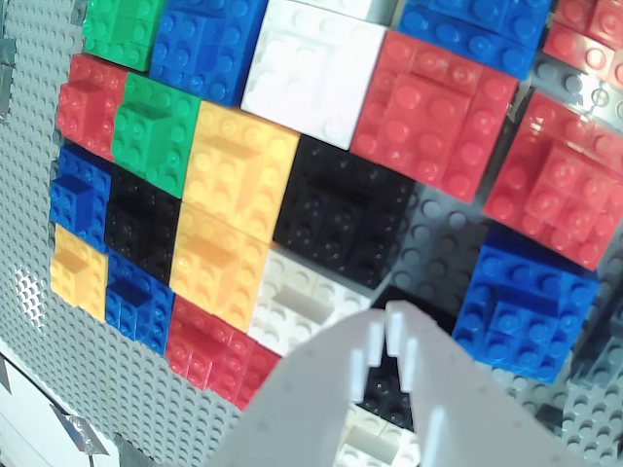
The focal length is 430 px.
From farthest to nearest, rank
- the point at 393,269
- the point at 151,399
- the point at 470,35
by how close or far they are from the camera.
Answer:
the point at 151,399
the point at 393,269
the point at 470,35

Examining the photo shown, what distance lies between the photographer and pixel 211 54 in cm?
11.9

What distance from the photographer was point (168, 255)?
0.475ft

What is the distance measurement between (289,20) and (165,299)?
4.24 inches

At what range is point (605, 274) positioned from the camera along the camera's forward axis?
4.51 inches

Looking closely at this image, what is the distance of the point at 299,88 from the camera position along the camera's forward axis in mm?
113

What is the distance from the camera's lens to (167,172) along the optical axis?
13.6 cm

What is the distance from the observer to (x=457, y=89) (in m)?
0.10

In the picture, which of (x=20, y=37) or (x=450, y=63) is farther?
(x=20, y=37)

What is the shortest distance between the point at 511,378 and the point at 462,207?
0.06 metres

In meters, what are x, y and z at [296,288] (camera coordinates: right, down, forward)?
(-0.014, 0.026, 0.128)

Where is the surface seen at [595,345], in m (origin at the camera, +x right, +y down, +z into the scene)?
(0.080, 0.045, 0.115)

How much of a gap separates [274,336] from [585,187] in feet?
0.31

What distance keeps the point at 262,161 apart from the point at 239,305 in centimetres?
4.9

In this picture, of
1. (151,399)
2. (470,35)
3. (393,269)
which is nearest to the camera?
(470,35)

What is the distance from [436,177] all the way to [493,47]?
0.04 metres

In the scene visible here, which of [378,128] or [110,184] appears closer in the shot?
[378,128]

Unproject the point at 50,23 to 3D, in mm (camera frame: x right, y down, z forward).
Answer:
(-144, -89, 166)

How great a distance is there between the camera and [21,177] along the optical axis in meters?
0.20

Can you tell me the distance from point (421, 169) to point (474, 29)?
3.7cm

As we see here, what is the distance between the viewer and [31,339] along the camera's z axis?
0.779 feet

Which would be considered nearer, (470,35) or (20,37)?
(470,35)

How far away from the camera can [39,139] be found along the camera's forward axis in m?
0.18
